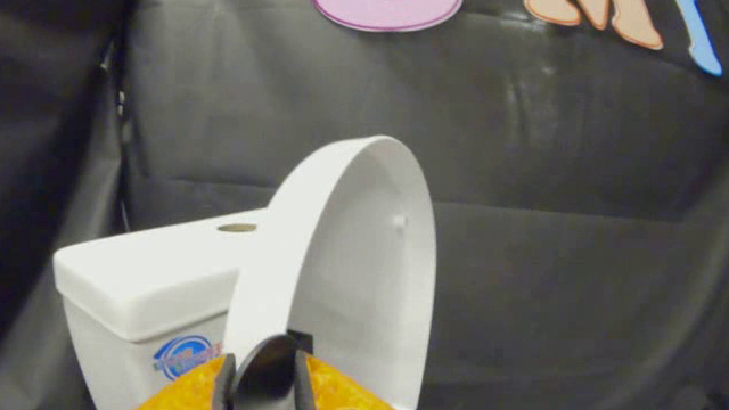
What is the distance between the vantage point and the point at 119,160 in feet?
1.844

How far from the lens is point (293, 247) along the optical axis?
0.149 metres

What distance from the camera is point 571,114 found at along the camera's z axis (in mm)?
563

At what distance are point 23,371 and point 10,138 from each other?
351 mm

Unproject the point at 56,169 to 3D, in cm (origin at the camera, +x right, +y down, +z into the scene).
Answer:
(-44.9, -6.8, 41.2)

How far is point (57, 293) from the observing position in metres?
0.351

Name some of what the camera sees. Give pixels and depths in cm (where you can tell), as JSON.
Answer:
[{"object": "white toilet lid", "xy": [360, 271]}, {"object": "flush button", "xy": [237, 227]}, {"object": "white tank", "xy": [134, 284], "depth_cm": 17.8}]

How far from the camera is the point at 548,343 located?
2.104ft

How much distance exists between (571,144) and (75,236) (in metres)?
0.838

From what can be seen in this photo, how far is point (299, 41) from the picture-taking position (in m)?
0.587

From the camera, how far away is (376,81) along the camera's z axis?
23.33 inches

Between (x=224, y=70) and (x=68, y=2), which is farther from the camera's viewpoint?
(x=224, y=70)

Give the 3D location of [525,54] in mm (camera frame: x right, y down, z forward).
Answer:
(290, -287, 544)

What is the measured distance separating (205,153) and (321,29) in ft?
1.080

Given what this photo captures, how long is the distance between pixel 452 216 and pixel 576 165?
25.9cm

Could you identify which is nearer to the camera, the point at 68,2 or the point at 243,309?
the point at 243,309

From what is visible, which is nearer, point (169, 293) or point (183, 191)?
point (169, 293)

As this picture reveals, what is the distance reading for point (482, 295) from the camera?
2.077 ft
